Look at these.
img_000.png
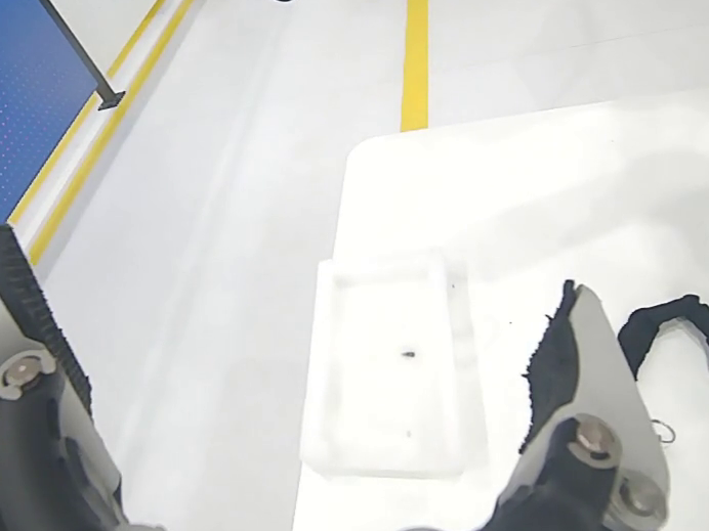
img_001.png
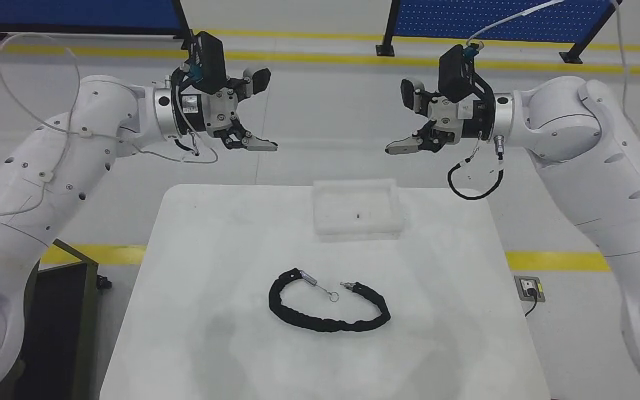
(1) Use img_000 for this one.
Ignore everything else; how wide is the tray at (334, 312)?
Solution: About 18.6 centimetres
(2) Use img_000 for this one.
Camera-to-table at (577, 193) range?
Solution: About 63.1 centimetres
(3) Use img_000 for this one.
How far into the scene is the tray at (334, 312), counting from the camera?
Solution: About 62.1 centimetres
